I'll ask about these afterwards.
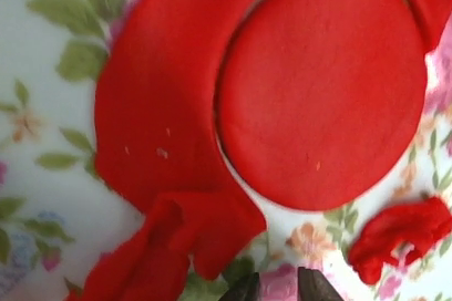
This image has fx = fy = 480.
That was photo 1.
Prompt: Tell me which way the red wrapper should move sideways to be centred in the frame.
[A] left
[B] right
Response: [A] left

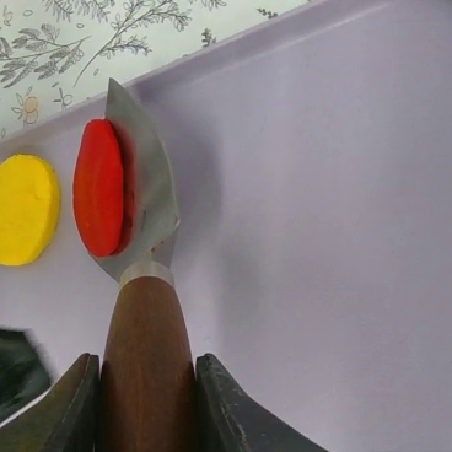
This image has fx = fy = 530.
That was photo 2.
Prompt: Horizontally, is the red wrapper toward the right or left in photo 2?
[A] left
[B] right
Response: [A] left

